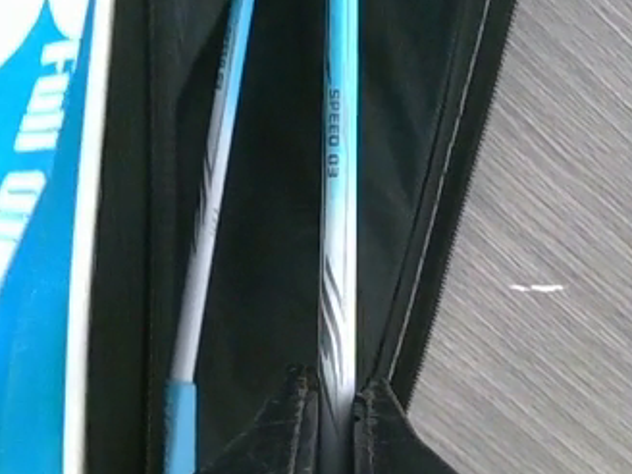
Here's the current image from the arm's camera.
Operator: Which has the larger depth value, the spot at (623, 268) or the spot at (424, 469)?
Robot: The spot at (623, 268)
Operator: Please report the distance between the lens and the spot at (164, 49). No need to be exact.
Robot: 186 mm
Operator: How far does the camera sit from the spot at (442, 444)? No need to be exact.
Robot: 290 mm
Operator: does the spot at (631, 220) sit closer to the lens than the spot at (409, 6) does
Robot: No
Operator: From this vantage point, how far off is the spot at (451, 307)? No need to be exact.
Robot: 300 mm
